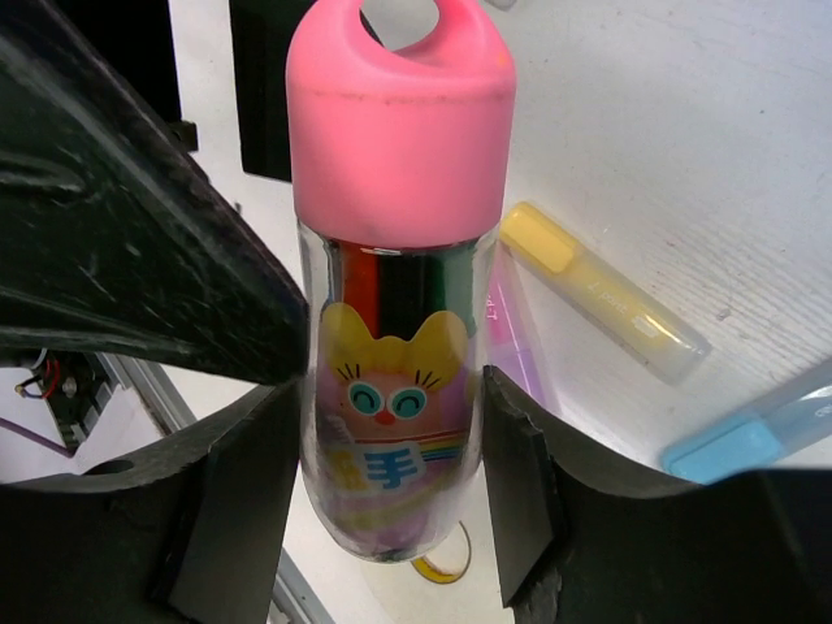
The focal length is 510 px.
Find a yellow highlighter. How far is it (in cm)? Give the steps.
Pixel: (640, 324)
Edge pixels: (584, 313), (616, 272)
Apparent span = sqrt((616 - 584)**2 + (313 - 272)**2) = 52 px
True span ~ 2.5 cm
Distance = focal length * true span / apparent span = 510 * 2.5 / 52 = 24.5 cm
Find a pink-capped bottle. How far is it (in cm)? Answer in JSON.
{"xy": [399, 133], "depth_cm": 8.5}
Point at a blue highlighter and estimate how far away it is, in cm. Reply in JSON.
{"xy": [787, 419], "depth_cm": 20.2}
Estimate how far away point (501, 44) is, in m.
0.092
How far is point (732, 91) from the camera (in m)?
0.230
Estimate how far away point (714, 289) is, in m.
0.229
